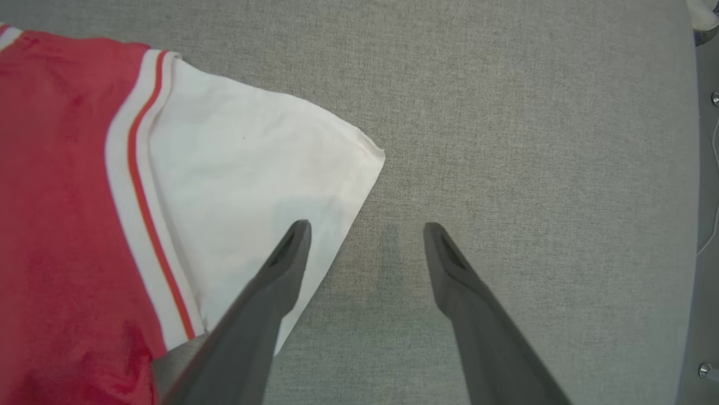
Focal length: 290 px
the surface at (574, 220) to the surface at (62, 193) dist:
29.6 centimetres
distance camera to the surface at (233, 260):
14.8 centimetres
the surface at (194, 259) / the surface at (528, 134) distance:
20.9 centimetres
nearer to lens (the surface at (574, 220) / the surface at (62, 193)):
The surface at (62, 193)
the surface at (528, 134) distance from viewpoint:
18.0 centimetres
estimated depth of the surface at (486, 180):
17.4 centimetres
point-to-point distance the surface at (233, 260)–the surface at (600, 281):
23.3 centimetres
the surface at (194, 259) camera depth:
14.4 centimetres
